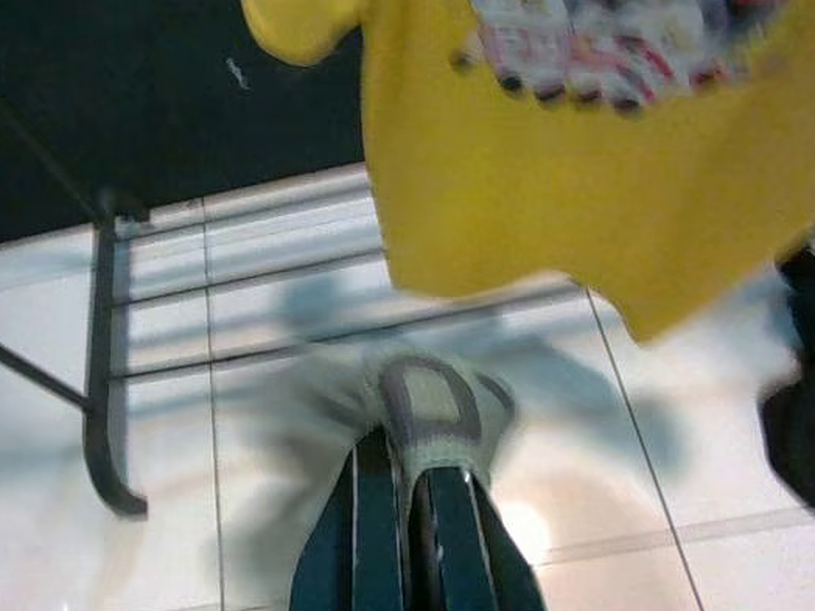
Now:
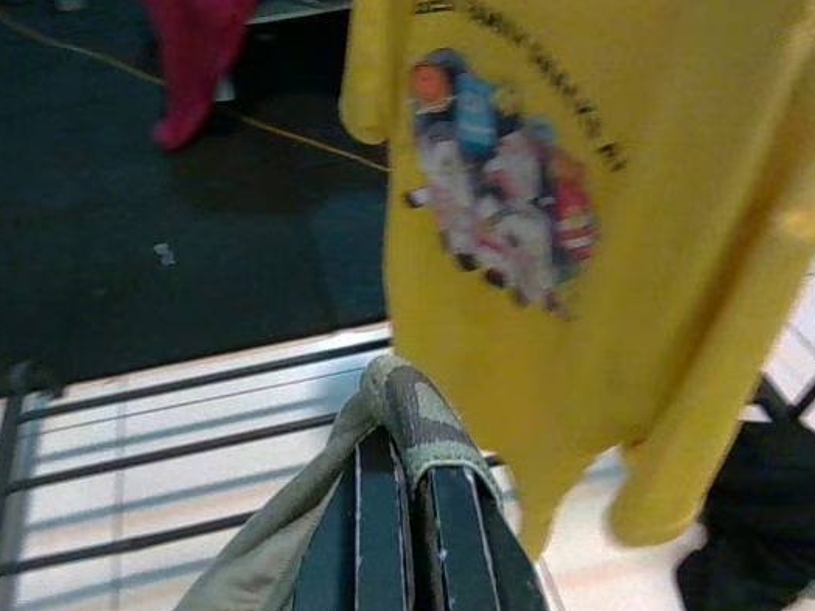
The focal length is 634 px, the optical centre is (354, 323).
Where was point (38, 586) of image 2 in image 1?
[146, 394]
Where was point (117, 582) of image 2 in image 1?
[216, 390]
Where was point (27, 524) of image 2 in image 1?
[131, 338]
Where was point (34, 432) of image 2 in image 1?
[127, 255]
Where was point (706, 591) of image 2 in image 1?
[797, 416]
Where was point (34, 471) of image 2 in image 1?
[132, 290]
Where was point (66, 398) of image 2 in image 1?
[152, 222]
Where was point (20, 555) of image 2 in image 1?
[128, 365]
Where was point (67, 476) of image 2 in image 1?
[162, 296]
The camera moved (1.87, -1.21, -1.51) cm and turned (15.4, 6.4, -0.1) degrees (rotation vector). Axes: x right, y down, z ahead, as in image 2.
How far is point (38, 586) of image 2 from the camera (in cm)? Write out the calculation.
Match in image 1: (146, 394)
Lens distortion: small
With the camera's turn undone = (146, 394) rotated by (-15.4, -6.4, 0.1) degrees = (45, 584)
Shift in x = 45 − 38 = 7 px, too small to triangulate
Estimated depth ≈ 84.9 cm
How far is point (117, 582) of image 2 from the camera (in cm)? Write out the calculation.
Match in image 1: (216, 390)
Lens distortion: small
With the camera's turn undone = (216, 390) rotated by (-15.4, -6.4, 0.1) degrees = (126, 577)
Shift in x = 126 − 117 = 9 px, too small to triangulate
Estimated depth ≈ 84.8 cm
